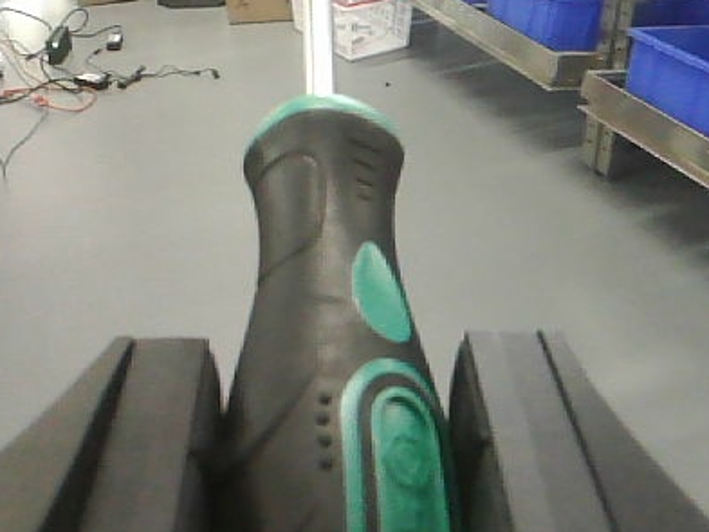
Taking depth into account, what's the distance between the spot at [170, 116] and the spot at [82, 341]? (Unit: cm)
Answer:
~110.6cm
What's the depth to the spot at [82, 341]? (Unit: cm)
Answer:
~192.2cm
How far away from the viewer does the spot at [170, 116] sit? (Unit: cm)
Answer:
~282.3cm
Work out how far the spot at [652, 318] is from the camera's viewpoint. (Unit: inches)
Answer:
~78.0in
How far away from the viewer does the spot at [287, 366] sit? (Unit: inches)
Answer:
~4.0in
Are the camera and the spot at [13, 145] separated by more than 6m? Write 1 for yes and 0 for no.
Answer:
0
